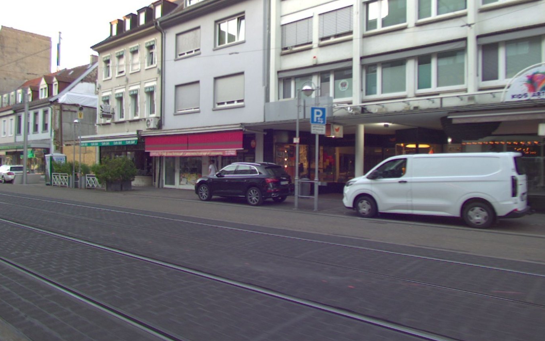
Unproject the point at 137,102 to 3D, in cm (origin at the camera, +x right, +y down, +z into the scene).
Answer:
(-990, -480, 2847)

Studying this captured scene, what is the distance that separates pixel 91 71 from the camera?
1537 inches

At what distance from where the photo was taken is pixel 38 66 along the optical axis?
54758mm

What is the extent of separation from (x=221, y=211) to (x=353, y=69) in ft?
32.6

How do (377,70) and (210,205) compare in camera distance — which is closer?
(210,205)

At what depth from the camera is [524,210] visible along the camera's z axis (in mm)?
10455

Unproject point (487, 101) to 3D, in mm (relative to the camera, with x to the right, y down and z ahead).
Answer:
(7623, -2380, 14655)

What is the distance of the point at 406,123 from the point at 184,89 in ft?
45.3

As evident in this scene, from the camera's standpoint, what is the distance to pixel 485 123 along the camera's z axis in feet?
45.8

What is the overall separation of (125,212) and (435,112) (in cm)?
1070

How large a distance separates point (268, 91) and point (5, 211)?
1277 cm

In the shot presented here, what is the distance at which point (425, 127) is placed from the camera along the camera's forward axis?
1835 cm

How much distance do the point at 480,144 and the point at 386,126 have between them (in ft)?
12.9

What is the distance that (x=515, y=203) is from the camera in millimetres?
10274

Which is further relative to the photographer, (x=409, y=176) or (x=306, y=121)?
(x=306, y=121)

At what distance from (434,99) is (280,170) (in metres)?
6.50

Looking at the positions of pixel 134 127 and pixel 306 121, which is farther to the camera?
pixel 134 127

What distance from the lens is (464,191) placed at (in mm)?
10880

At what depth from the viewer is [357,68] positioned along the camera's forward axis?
56.8 ft

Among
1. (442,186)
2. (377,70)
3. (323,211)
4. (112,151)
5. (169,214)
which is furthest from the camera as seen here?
(112,151)

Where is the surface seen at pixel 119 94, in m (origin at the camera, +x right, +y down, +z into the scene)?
(-11.31, -5.44, 28.72)

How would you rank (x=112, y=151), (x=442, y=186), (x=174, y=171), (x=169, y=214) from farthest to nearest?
(x=112, y=151) > (x=174, y=171) > (x=169, y=214) > (x=442, y=186)

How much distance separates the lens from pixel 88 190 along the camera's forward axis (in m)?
24.3
